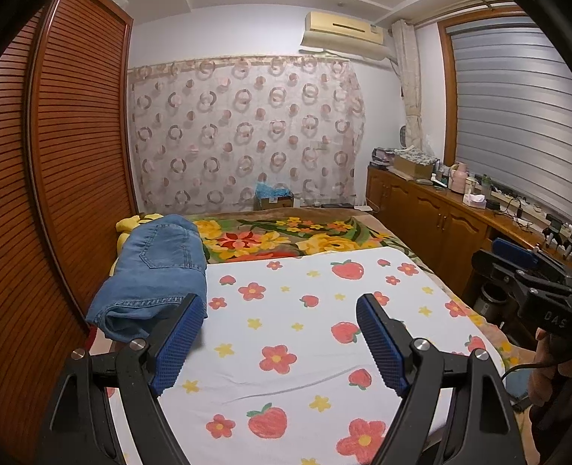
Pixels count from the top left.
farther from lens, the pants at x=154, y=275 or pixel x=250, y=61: pixel x=250, y=61
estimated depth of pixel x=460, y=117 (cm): 126.8
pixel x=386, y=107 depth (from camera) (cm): 185.8
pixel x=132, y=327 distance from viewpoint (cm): 23.8
